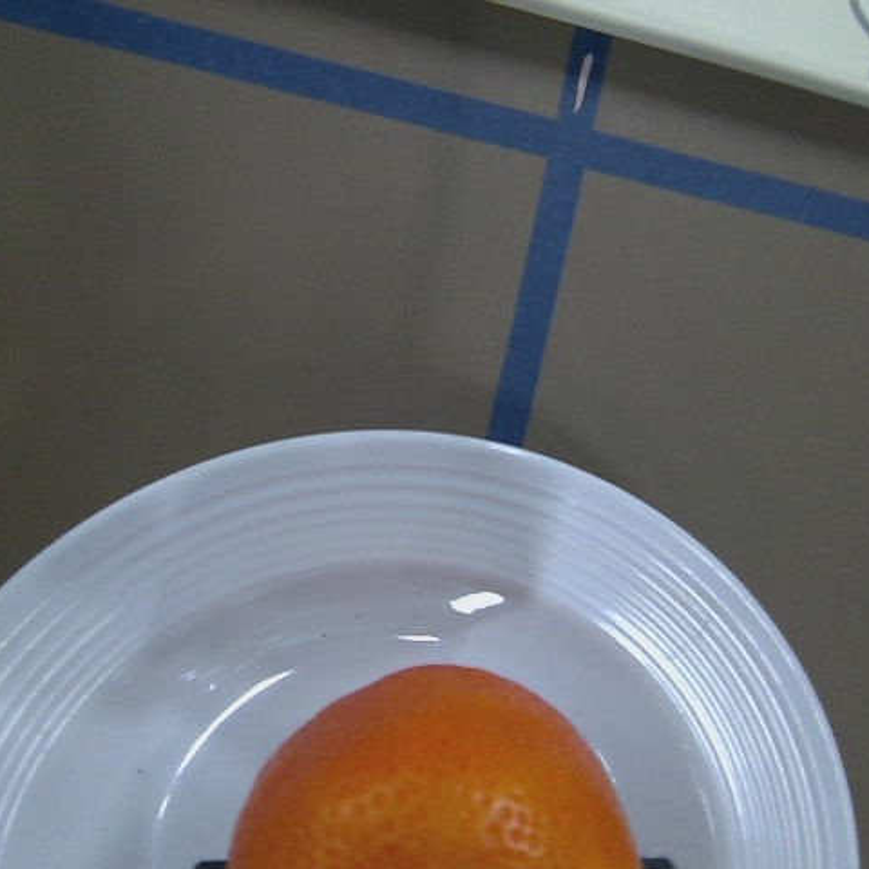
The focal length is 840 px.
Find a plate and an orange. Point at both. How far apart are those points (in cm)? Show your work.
Plate: at (93, 725), depth ~ 18.0 cm
Orange: at (444, 768), depth ~ 13.9 cm
Gap across the image ~ 7.2 cm
Depth gap = 18.0 - 13.9 = 4.1 cm
Total distance = sqrt(gap across the image**2 + depth gap**2) = sqrt(7.2**2 + 4.1**2) = 8.3 cm
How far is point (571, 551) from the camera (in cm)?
18.5
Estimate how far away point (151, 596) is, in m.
0.174
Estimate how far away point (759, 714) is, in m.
0.190
